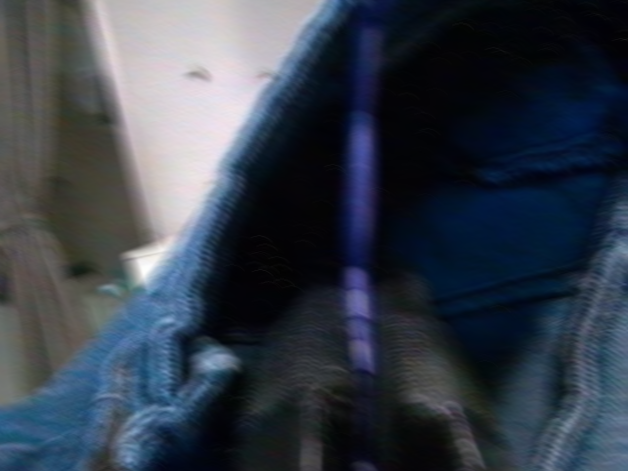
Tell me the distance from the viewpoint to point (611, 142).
4.4 inches.
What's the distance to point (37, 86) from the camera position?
44.0 inches.
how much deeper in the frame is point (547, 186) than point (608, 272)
1.2 inches.
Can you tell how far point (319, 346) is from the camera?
2.5 inches.
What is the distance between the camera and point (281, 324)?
2.7 inches.
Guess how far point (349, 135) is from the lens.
3.0 inches.
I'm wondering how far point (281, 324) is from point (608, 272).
2.7 inches.
